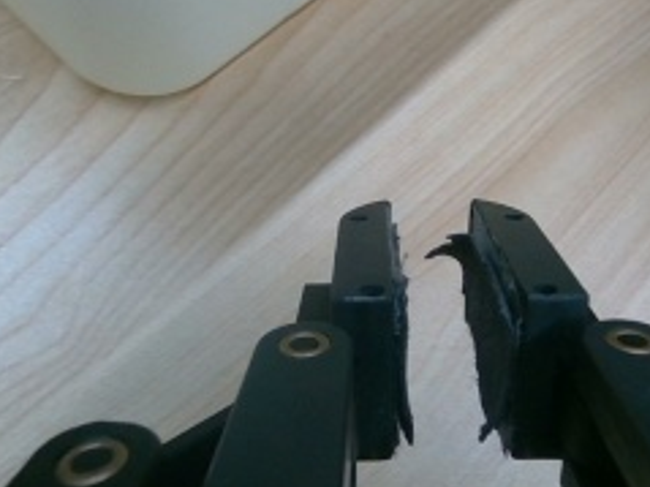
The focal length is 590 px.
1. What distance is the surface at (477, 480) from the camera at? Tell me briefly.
Maybe 14.6 cm.
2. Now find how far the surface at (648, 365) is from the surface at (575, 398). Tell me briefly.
~1.1 cm
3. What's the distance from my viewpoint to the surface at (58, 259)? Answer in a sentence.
It's roughly 15.4 cm from the lens.
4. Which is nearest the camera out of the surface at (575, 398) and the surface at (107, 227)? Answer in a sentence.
Pretty sure it's the surface at (575, 398).
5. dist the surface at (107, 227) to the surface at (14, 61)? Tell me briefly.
5.5 cm
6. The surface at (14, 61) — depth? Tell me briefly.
Roughly 17.0 cm from the viewpoint.
